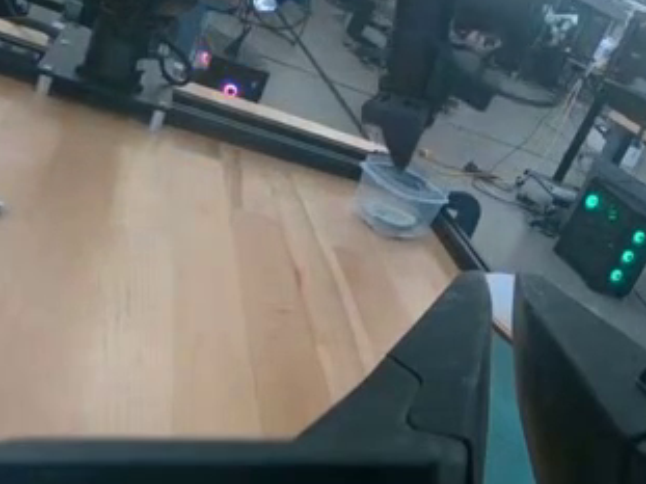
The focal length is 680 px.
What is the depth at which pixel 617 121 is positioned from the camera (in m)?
3.413

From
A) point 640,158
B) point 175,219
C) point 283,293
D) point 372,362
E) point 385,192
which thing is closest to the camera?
point 372,362

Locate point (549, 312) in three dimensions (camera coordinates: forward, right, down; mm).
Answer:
(89, 31, 10)

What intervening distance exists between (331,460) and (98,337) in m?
0.391

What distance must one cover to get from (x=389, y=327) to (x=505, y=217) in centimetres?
345.1

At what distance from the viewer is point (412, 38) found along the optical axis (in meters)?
0.610

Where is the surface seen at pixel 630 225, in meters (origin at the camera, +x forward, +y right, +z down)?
(3.260, 1.565, -0.081)

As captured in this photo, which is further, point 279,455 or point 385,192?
point 385,192

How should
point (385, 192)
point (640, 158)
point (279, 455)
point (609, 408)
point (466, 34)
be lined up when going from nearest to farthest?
point (279, 455) < point (609, 408) < point (466, 34) < point (385, 192) < point (640, 158)

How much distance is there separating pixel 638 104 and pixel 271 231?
3421 millimetres

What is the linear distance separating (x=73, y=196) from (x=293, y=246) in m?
0.176

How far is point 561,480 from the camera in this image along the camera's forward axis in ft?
0.256

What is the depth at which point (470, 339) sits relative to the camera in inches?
3.21

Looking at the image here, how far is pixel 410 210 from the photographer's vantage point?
69.6 cm

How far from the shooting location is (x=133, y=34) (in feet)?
2.313

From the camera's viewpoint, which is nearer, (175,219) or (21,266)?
(21,266)

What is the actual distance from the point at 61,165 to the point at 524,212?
375.0 cm

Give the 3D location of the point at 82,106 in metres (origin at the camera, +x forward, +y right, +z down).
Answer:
(0.696, -0.233, -0.133)

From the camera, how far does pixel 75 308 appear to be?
41.9 cm

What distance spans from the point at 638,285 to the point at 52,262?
3.502 m

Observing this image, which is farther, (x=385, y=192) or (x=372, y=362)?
(x=385, y=192)

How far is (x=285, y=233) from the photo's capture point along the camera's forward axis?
2.002 ft

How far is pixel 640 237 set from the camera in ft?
10.567
